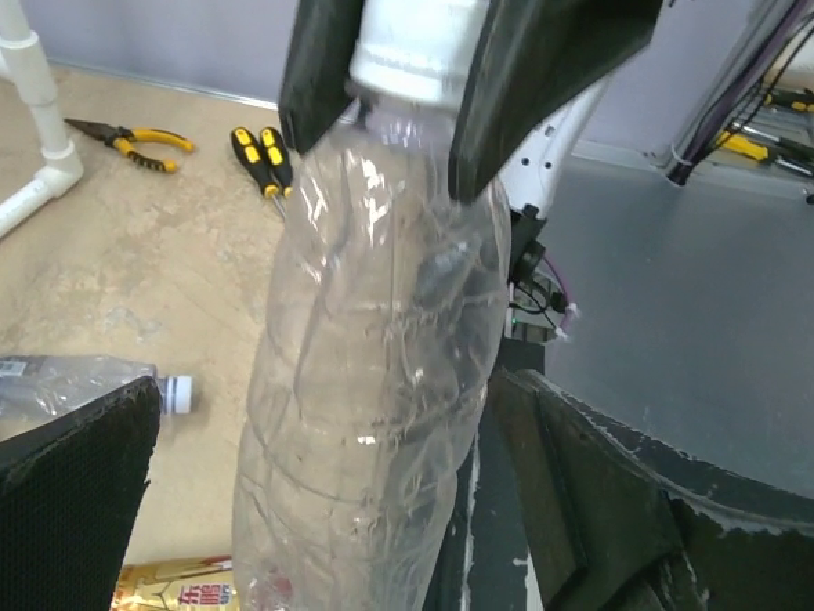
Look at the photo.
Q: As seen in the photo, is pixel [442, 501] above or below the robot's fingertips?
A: Below.
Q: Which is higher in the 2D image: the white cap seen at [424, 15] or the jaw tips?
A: The white cap seen at [424, 15].
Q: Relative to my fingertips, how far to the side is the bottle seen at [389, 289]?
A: 12 mm to the right.
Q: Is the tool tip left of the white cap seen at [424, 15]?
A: Yes.
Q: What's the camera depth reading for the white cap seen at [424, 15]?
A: Approx. 107 mm.
